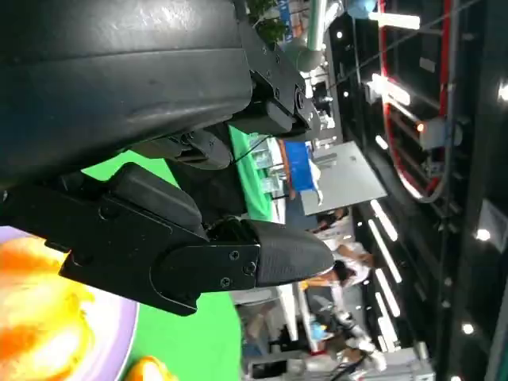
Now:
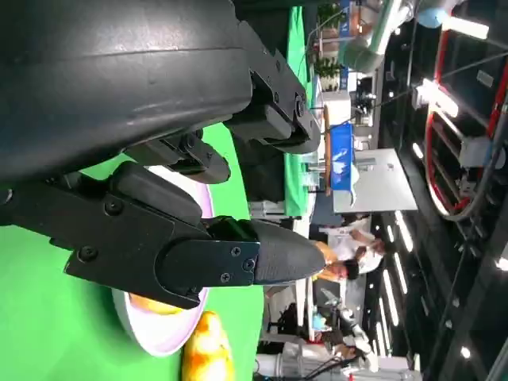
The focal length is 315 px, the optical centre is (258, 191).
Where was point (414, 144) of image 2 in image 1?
[377, 137]
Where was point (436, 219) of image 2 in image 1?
[412, 204]
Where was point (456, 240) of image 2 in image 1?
[435, 221]
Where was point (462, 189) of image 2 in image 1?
[429, 170]
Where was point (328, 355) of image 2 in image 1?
[334, 364]
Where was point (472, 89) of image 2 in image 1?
[418, 76]
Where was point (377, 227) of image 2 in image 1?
[359, 223]
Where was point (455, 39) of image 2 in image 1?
[392, 33]
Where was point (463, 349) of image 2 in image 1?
[465, 326]
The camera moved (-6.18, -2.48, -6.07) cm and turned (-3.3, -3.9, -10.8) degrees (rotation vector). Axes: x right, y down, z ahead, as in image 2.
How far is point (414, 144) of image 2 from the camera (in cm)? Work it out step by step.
Match in image 1: (377, 137)
Lens distortion: small
With the camera's turn undone = (377, 137) rotated by (3.3, 3.9, 10.8) degrees = (414, 143)
Shift in y = 143 - 144 = -1 px, too small to triangulate
Depth ~ 622.2 cm
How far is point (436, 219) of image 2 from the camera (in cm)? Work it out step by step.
Match in image 1: (412, 204)
Lens distortion: small
With the camera's turn undone = (412, 204) rotated by (3.3, 3.9, 10.8) degrees = (435, 218)
Shift in x = 435 - 436 = -1 px, too small to triangulate
Depth ~ 536.3 cm
